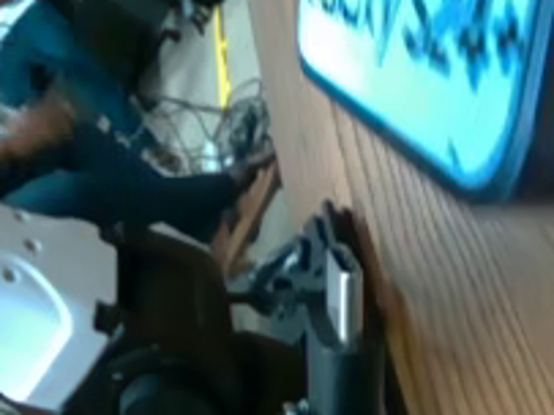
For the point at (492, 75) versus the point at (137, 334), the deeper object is the point at (137, 334).
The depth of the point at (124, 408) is 37.0 cm.
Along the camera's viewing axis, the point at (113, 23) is 377.9 cm out.
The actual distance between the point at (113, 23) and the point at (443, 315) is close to 351.5 cm.
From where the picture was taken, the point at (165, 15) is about 380.0 cm away.
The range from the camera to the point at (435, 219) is 48.8 cm.
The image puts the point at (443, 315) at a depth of 45.3 cm.
